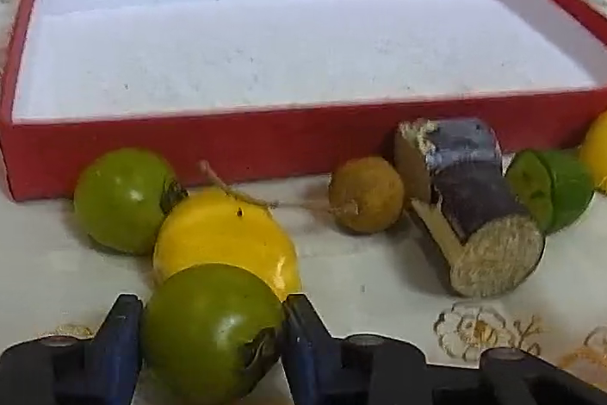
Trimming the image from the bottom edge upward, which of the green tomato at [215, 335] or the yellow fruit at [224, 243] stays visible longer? The yellow fruit.
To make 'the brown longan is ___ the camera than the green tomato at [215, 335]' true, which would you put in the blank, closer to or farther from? Farther from.
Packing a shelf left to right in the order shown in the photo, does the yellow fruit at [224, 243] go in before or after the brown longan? Before.
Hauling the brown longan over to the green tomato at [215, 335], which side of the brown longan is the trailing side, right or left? Right.
